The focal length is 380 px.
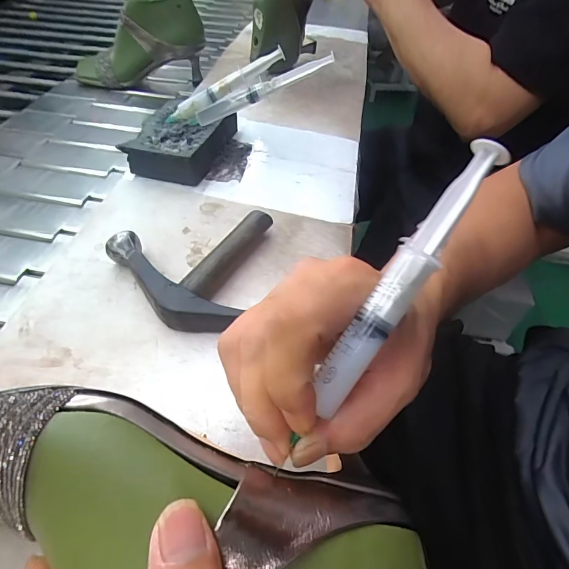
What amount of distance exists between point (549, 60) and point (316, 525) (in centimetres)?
54.4

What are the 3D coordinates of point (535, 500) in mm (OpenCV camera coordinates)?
(190, 163, 286)

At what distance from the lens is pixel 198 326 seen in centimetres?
27.5

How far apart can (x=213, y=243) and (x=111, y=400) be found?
0.20m

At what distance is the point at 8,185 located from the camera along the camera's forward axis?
0.49m

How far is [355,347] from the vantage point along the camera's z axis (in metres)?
0.16

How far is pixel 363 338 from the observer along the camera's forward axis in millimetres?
158

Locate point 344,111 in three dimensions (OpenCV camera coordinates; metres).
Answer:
(0.087, -0.250, 0.544)

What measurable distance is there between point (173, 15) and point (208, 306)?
1.967 ft

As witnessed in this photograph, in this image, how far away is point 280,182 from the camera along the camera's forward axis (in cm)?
41.2

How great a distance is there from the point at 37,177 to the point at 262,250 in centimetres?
36.2

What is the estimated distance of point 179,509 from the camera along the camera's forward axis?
0.13 metres

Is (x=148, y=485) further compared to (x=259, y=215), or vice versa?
(x=259, y=215)

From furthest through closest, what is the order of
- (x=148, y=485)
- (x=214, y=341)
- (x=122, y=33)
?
(x=122, y=33) > (x=214, y=341) > (x=148, y=485)

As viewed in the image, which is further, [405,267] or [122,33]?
[122,33]

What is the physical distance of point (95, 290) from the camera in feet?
1.00

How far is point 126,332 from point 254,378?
0.522 ft

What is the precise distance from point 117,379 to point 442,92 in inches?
20.59

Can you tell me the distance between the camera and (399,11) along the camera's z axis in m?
0.51

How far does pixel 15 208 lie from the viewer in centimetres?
45.2

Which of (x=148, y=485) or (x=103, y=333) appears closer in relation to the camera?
(x=148, y=485)

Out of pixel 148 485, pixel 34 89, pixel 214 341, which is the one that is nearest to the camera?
pixel 148 485

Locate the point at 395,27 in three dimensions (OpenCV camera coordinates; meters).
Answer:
(0.151, -0.348, 0.512)
